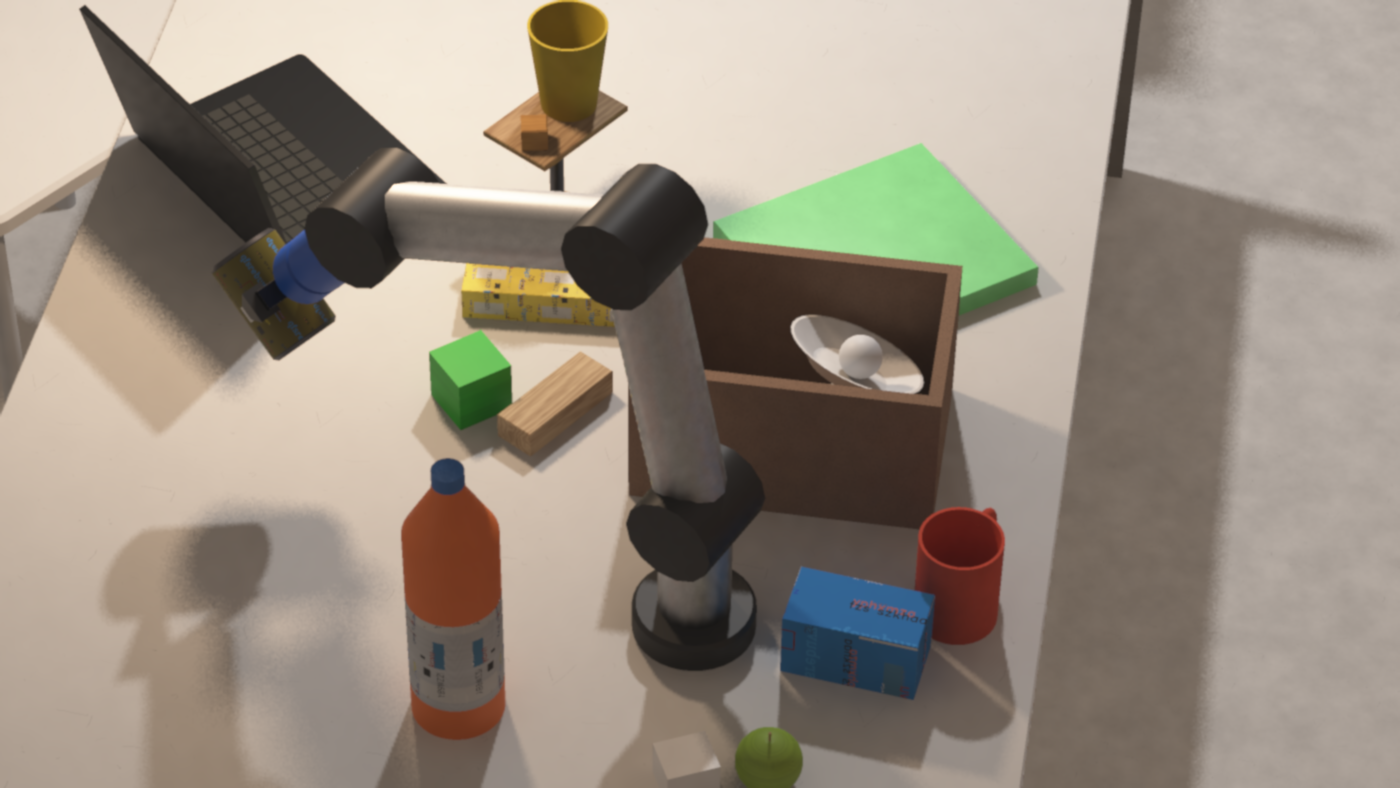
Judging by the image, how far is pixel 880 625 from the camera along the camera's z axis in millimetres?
3559

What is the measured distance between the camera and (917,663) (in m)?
3.561

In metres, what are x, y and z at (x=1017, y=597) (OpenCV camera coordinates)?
(0.305, 0.195, 3.686)

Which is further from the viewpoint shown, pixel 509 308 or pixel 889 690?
pixel 509 308

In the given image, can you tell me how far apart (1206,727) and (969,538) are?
0.869m

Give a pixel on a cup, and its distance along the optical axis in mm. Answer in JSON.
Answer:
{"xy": [568, 57], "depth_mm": 3901}

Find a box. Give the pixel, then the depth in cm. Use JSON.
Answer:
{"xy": [857, 633], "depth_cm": 355.1}

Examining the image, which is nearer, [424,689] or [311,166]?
[424,689]

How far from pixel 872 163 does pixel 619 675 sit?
75.3cm

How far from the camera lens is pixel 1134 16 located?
4.909m

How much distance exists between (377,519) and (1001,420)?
63.5 cm

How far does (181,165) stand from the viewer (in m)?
4.055

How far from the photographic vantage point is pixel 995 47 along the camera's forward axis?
4.280m

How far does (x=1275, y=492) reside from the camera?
4.686 metres

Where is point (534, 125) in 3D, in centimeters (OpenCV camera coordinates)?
(-16.9, -27.5, 392.9)

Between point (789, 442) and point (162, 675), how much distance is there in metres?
0.635

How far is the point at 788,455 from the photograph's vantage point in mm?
3704

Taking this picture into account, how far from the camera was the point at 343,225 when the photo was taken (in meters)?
3.448

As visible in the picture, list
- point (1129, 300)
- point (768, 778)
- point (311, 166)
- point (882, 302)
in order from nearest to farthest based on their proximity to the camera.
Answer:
point (768, 778) < point (882, 302) < point (311, 166) < point (1129, 300)
